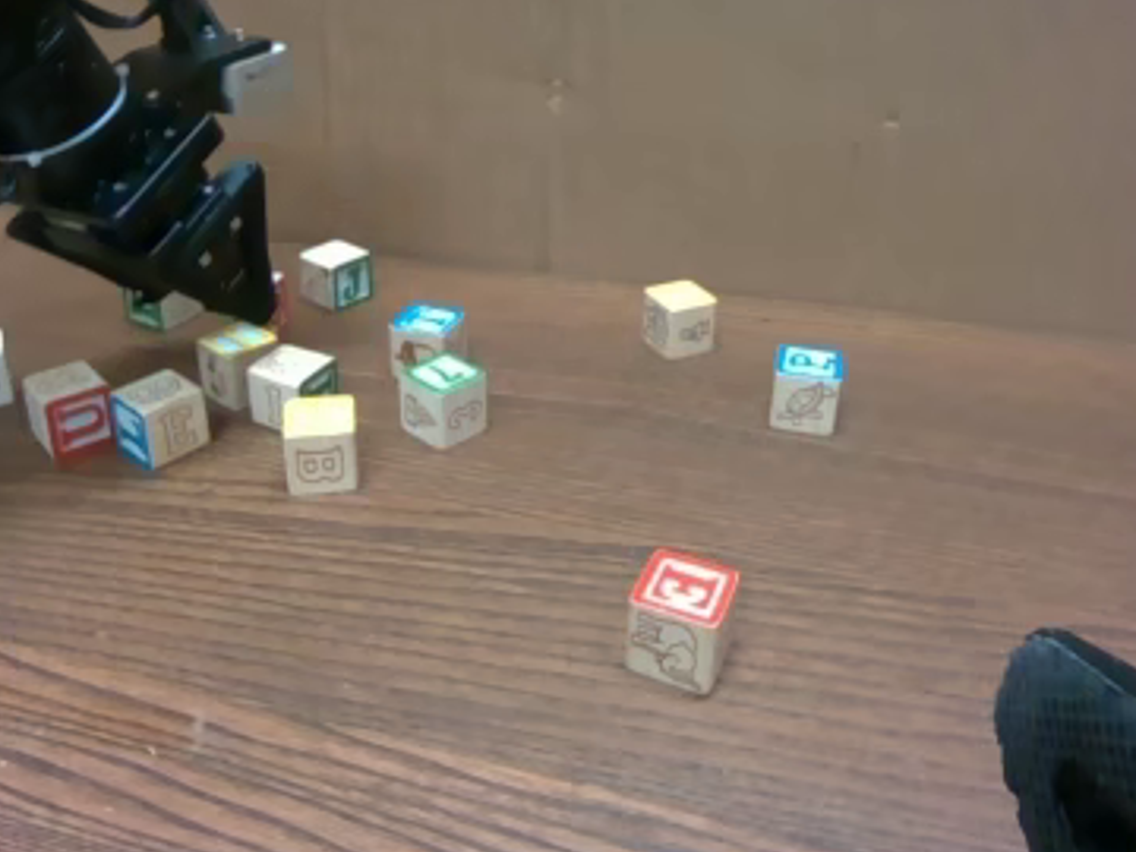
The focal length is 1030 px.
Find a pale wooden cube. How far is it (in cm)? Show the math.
Pixel: (686, 591)
Endpoints: (663, 682), (693, 559)
Size in pixels = √((693 - 663)² + (682 - 559)²) = 127 px
Actual size ≈ 4.1 cm
Depth = focal length · actual size / size in pixels = 1030 · 4.1 / 127 = 33.3 cm
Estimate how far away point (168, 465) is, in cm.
45.7
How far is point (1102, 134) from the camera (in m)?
0.534
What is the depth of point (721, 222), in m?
0.613
